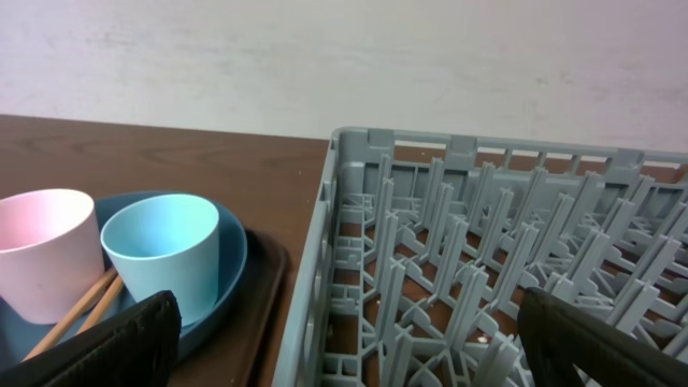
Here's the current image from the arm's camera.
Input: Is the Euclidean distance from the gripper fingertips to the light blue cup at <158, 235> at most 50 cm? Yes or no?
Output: Yes
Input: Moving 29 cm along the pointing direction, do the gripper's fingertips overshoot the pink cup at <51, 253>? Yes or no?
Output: Yes
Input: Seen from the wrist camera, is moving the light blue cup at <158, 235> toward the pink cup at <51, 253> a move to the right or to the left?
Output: Left
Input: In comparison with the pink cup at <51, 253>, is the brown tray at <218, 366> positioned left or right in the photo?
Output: Right
